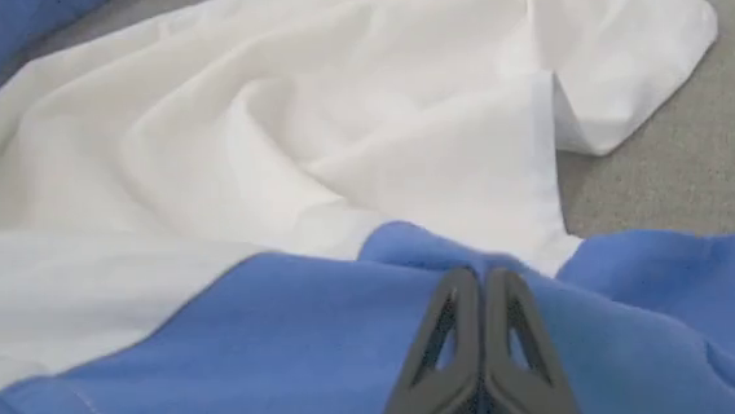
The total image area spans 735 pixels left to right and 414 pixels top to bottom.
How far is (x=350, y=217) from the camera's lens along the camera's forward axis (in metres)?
0.227

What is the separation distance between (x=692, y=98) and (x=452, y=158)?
0.415 feet

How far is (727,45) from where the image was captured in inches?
12.13

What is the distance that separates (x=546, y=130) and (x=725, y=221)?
0.079 metres

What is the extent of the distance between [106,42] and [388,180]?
6.68 inches

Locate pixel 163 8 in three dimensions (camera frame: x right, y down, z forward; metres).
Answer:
(-0.114, -0.113, 0.389)

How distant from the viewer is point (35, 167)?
0.291 m

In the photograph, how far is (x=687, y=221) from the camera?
0.760ft

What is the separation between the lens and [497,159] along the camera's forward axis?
246mm

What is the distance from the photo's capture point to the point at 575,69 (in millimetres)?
291

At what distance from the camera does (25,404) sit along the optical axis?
0.125m

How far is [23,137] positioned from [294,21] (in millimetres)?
130

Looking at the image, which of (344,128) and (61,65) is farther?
(61,65)

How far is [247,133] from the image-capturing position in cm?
27.6

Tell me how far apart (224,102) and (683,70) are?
217 mm

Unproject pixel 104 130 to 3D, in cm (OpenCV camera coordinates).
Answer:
(-11.4, -3.4, 30.3)

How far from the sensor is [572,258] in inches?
8.27

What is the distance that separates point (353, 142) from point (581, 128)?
0.097 m

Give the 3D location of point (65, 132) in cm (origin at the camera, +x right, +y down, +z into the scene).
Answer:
(-12.8, -3.2, 29.9)
